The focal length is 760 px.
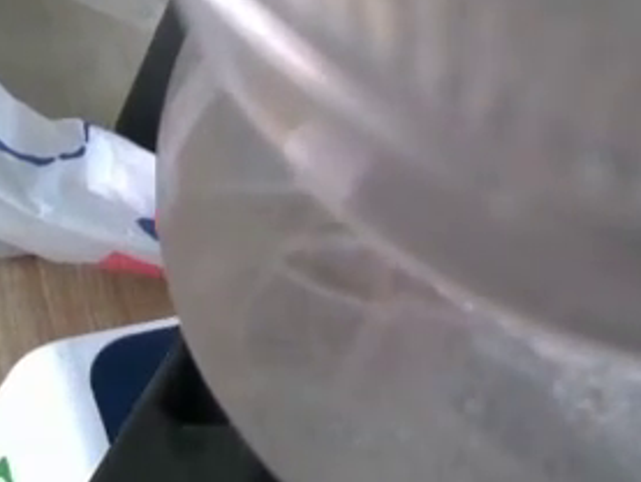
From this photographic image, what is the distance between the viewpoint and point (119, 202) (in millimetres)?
227

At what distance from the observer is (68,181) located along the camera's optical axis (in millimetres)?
227

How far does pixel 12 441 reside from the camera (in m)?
0.183

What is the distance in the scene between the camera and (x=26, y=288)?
0.252 meters

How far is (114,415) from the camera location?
0.571ft

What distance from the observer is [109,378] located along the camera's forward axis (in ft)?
0.586

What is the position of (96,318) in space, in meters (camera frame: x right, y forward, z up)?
(-0.071, 0.257, -0.025)

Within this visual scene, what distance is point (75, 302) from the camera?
0.843 ft

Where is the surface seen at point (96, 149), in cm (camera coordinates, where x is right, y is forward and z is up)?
(-6.5, 23.3, 2.7)

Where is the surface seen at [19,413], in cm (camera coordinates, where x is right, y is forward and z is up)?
(-6.7, 18.2, -3.9)

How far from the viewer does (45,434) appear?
6.88 inches

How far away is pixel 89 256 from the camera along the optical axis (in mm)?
230
